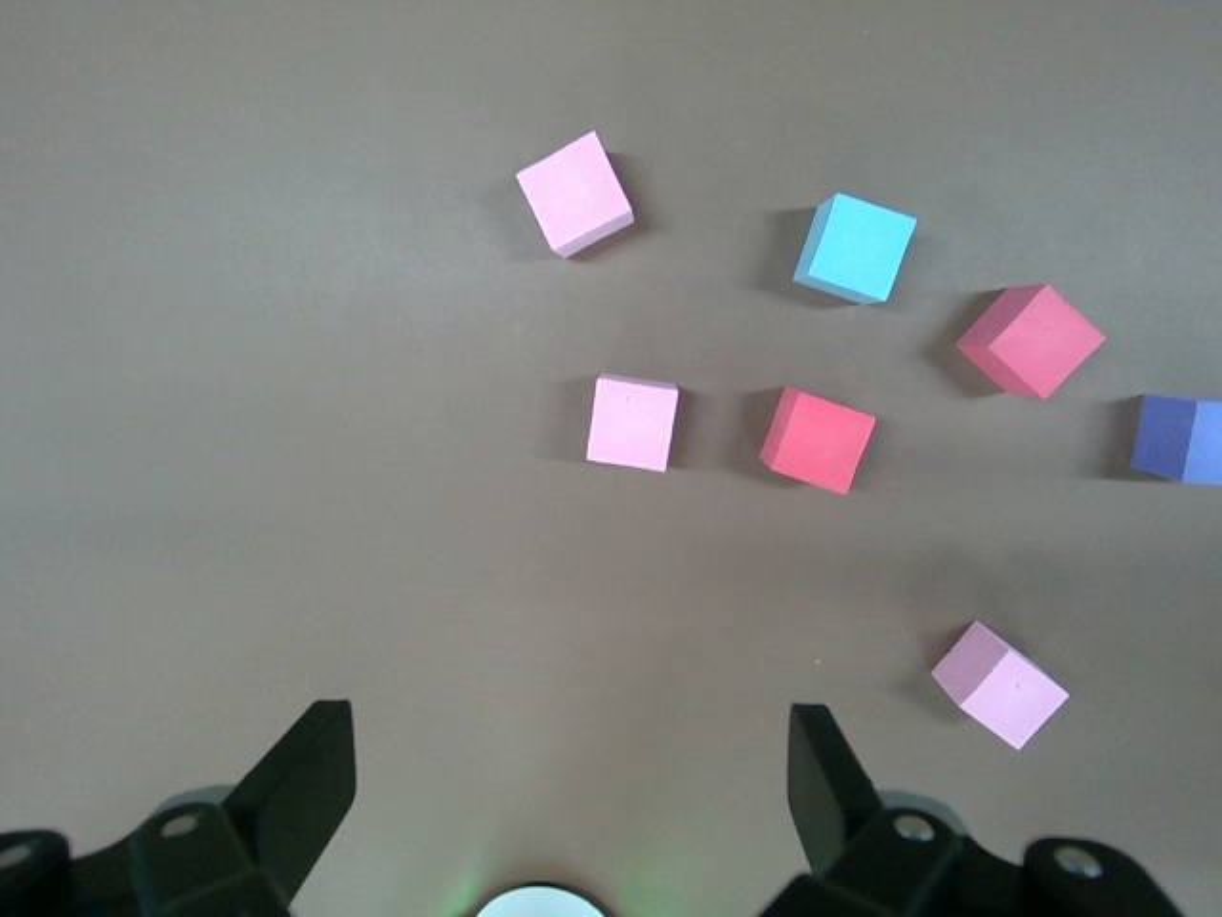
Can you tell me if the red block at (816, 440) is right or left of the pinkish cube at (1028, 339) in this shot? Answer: left
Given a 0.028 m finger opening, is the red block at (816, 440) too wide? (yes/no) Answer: yes
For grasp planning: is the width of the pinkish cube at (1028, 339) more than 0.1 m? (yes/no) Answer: no
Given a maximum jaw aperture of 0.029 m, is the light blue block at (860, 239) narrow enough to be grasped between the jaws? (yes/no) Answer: no
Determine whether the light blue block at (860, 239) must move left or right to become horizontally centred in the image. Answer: left
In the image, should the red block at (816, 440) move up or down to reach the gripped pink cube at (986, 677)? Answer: down
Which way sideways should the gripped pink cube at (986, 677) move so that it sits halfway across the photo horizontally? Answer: left
